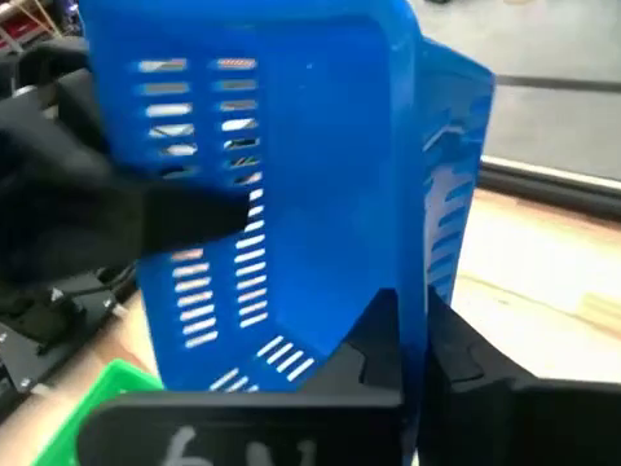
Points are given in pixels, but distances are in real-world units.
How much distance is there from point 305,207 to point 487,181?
1.029 feet

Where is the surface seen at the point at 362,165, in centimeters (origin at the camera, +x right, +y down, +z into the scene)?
(1.9, -2.4, 14.9)

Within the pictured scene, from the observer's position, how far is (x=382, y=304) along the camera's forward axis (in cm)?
9.1

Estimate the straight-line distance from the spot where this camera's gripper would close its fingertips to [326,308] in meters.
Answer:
0.07

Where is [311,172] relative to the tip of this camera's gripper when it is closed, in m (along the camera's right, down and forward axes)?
(-0.020, -0.043, 0.058)

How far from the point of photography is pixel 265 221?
188 mm

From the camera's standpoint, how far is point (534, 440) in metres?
0.04

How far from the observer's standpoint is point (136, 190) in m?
0.15

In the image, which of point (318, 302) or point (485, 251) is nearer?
point (318, 302)

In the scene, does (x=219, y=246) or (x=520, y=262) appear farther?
(x=520, y=262)

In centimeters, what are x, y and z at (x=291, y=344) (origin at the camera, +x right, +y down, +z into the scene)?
(-0.8, 5.2, 19.6)

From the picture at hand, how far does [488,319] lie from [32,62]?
329 mm

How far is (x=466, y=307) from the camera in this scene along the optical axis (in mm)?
347

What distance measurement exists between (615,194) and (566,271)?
3.31 inches

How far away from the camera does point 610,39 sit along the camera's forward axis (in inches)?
70.28

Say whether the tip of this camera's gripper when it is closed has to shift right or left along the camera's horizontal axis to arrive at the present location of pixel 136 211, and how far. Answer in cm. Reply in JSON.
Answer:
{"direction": "left", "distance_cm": 8.2}

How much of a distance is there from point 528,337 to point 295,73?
0.881 feet

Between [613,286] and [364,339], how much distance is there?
0.32 meters

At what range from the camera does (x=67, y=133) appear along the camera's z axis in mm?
143

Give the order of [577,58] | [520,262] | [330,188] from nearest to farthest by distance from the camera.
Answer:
1. [330,188]
2. [520,262]
3. [577,58]

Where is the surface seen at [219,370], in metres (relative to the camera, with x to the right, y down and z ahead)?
(-0.041, 0.063, 0.194)

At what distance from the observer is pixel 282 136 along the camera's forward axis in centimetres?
16.9

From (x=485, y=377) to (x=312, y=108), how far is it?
121 mm

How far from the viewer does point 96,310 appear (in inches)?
20.62

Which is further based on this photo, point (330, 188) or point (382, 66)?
point (330, 188)

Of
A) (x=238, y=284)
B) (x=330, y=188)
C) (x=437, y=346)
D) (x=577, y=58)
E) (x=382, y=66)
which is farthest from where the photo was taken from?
(x=577, y=58)

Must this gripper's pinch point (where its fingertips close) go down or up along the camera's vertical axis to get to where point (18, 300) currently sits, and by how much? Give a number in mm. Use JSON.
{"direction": "down", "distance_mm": 53}
